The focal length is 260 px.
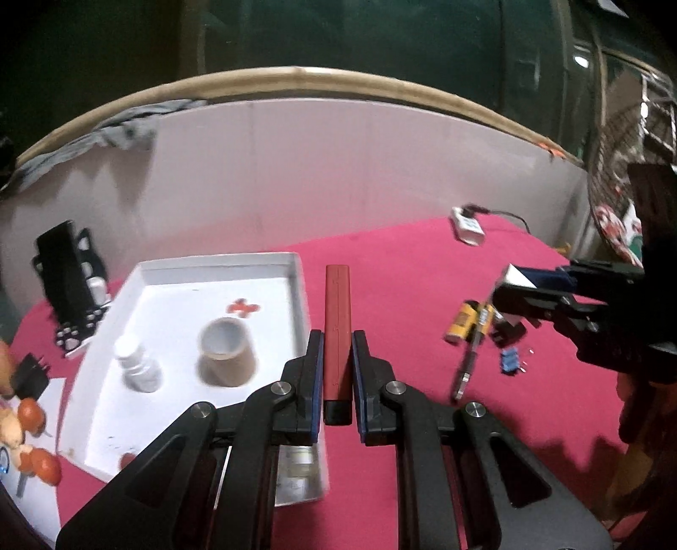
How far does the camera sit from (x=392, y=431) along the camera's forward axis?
65 mm

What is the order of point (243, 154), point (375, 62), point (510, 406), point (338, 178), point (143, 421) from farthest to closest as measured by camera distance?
1. point (375, 62)
2. point (338, 178)
3. point (243, 154)
4. point (510, 406)
5. point (143, 421)

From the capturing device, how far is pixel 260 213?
39.5cm

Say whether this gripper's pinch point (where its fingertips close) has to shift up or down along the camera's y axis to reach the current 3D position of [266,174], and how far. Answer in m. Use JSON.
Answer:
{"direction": "up", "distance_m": 0.191}

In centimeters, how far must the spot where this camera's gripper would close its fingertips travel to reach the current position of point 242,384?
14.7

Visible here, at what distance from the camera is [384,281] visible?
37.3 cm

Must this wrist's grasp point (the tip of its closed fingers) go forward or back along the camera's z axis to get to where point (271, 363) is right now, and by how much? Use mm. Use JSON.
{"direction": "forward", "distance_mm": 122}

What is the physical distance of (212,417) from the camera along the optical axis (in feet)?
0.20

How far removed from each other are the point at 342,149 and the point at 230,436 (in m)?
0.42

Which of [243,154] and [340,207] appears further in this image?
[340,207]

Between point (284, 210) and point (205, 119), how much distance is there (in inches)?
7.65

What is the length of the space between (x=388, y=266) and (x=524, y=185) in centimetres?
69.5

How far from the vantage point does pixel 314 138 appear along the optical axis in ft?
1.19

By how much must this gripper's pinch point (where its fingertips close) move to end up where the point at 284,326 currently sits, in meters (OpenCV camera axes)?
(-0.058, 0.022, 0.166)

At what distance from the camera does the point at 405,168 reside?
1.501 ft

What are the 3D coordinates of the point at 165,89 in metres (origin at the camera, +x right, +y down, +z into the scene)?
(-0.245, -0.273, 0.242)

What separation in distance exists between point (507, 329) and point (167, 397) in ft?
1.28

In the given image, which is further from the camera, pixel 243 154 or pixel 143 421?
pixel 243 154

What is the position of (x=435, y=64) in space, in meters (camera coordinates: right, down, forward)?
(0.285, -0.602, 0.510)

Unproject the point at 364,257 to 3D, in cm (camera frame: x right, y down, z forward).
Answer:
(4.8, -3.4, 42.2)

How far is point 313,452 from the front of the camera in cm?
16.5

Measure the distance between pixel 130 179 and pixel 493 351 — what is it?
538 mm

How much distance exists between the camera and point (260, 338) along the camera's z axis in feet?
0.91

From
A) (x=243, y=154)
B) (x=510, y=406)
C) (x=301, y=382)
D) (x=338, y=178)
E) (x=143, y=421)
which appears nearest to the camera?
(x=301, y=382)

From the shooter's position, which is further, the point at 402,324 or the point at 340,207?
the point at 340,207

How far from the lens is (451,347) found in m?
0.28
